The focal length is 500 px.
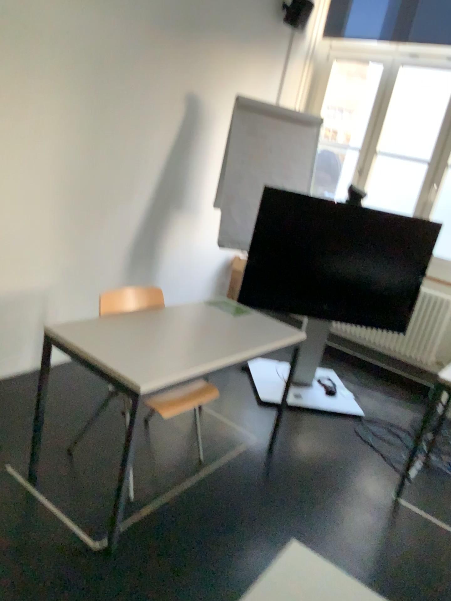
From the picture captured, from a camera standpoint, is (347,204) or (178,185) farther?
(178,185)

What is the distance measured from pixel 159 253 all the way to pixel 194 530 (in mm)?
2214

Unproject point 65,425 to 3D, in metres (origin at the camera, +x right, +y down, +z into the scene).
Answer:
(-0.83, 0.68, 2.59)

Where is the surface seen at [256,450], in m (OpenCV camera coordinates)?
(0.17, 0.87, 2.75)

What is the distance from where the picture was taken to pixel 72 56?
2.68m

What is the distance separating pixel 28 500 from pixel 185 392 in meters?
0.84

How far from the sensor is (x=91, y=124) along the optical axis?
9.57ft

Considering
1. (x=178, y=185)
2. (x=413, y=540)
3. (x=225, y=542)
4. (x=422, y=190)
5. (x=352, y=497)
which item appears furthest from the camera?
(x=422, y=190)

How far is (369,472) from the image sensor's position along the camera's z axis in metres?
2.79

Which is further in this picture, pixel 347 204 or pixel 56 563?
pixel 347 204

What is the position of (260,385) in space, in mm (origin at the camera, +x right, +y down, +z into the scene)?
(252, 639, 3494)

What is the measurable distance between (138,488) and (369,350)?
2.77 metres

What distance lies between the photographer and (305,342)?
3.72 meters

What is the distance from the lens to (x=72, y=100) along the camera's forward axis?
2.76 meters

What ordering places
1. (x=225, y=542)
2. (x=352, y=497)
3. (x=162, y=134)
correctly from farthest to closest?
(x=162, y=134) → (x=352, y=497) → (x=225, y=542)

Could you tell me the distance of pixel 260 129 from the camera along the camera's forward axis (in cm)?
367

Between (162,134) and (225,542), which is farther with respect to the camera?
(162,134)

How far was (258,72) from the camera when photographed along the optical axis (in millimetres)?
4090

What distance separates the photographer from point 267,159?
3725mm

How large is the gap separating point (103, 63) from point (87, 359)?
187cm

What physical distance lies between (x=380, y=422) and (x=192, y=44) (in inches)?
114

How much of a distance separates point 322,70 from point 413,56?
85 cm

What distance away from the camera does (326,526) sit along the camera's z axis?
2.30 metres
